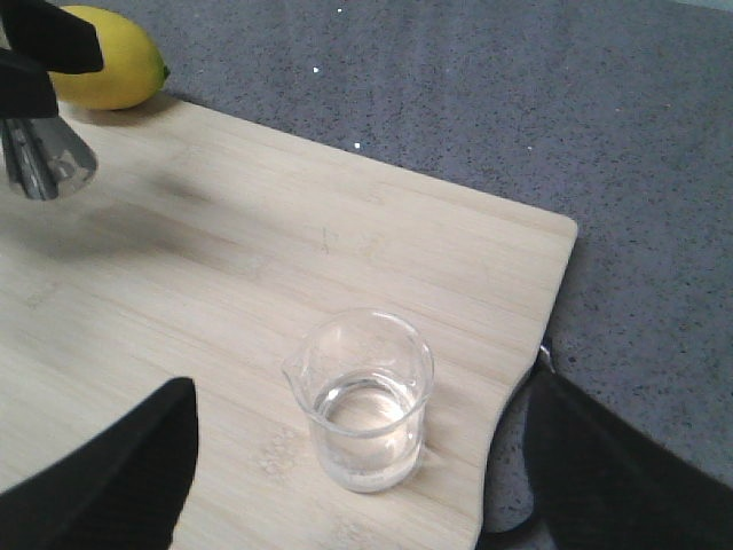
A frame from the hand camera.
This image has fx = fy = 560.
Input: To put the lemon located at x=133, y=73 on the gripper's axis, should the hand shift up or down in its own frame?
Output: up
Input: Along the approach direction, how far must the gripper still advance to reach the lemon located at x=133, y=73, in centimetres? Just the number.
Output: 28.7
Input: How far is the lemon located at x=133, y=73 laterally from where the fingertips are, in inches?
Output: left: 5.9
